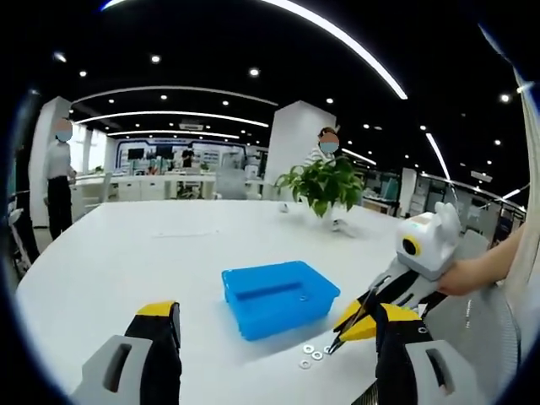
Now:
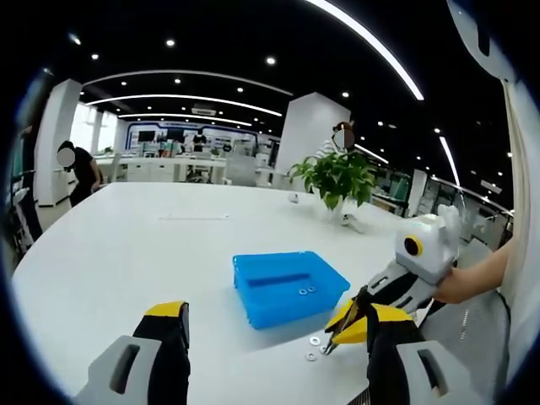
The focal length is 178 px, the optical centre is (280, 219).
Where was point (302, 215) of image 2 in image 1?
[292, 224]
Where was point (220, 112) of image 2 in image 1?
[207, 126]
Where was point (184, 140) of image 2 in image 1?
[173, 156]
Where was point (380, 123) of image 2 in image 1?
[365, 126]
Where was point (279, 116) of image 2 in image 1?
[266, 126]
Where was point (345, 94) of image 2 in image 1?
[329, 101]
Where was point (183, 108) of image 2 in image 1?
[171, 124]
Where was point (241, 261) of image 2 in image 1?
[230, 277]
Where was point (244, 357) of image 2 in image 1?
[238, 368]
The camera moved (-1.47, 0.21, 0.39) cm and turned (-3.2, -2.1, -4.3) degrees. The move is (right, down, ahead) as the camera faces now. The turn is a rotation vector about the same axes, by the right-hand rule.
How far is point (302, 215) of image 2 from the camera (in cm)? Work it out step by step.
In image 1: (292, 224)
Lens distortion: small
Without the rotation = (292, 224) rotated by (3.2, 2.1, 4.3) degrees = (299, 215)
Parallax in x = 299 - 302 = -3 px, too small to triangulate
Depth: about 79.1 cm
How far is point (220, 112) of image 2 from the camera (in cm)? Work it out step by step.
In image 1: (207, 126)
Lens distortion: too large to triangulate
Depth: about 437.8 cm
